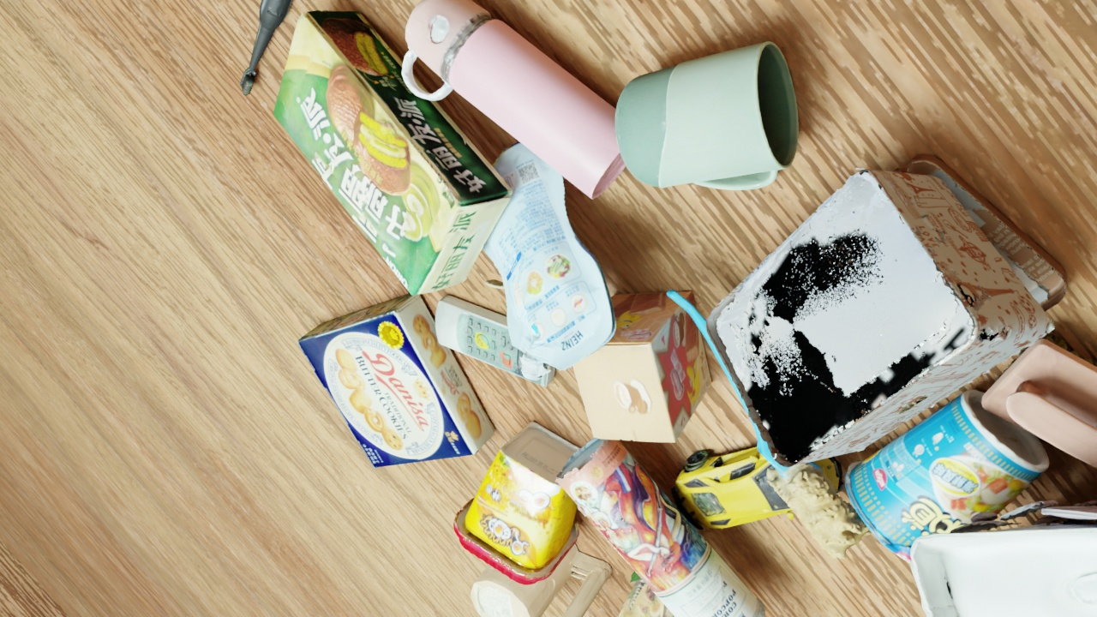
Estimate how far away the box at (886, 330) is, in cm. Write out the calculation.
Edges: (759, 444), (1052, 264)
Real size across the view ≈ 23.8 cm
Apparent size = √((1052 − 759)² + (444 − 264)²) = 344 px
Focal length ≈ 790 px
Depth = focal length × real size / apparent size = 790 × 23.8 / 344 = 54.7 cm
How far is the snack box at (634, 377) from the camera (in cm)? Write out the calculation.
Edges: (642, 293), (642, 442)
Real size across the view ≈ 12.5 cm
Apparent size = 442 − 293 = 149 px
Depth = focal length × real size / apparent size = 790 × 12.5 / 149 = 66.3 cm
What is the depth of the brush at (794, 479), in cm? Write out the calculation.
Edges: (665, 292), (859, 541)
Real size across the view ≈ 24.5 cm
Apparent size = √((859 − 665)² + (541 − 292)²) = 316 px
Depth = focal length × real size / apparent size = 790 × 24.5 / 316 = 61.2 cm
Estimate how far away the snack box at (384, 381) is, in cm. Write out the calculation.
Edges: (353, 311), (437, 459)
Real size across the view ≈ 19.1 cm
Apparent size = √((437 − 353)² + (459 − 311)²) = 170 px
Depth = focal length × real size / apparent size = 790 × 19.1 / 170 = 88.8 cm
